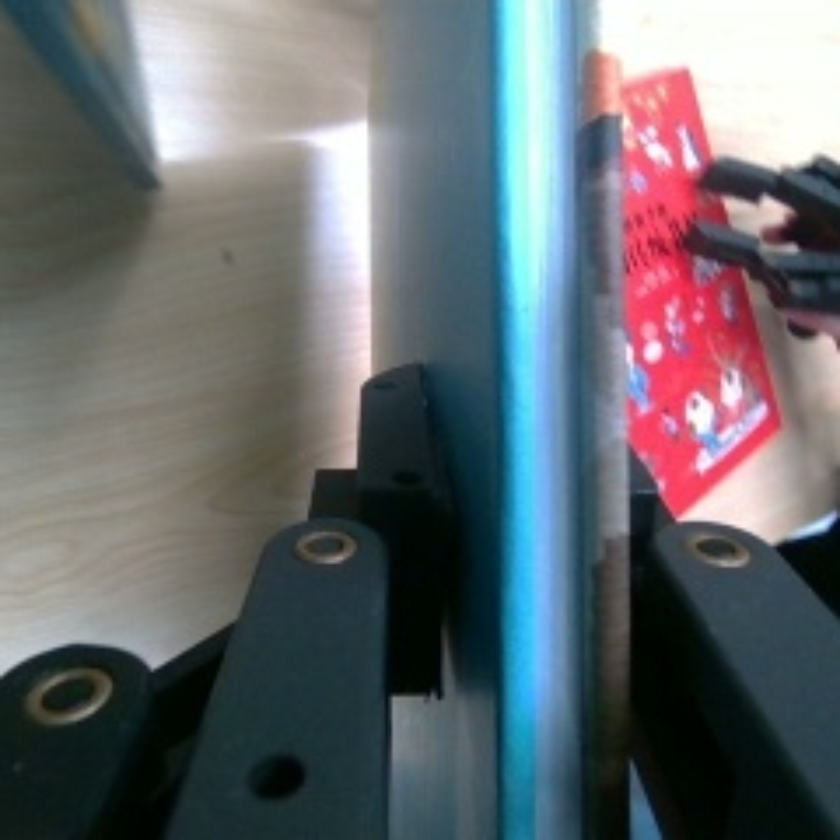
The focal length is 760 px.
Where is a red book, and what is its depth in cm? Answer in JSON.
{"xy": [701, 404], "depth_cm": 47.0}
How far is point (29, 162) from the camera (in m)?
0.265
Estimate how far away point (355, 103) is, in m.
0.342
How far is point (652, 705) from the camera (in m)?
0.073
